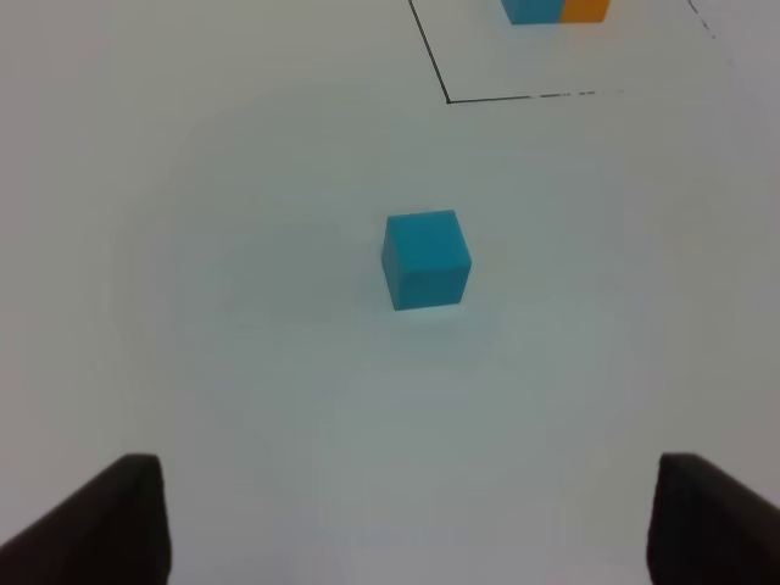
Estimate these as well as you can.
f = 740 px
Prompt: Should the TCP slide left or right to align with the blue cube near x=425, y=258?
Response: right

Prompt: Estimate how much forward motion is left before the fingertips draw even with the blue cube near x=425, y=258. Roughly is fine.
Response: 24 cm

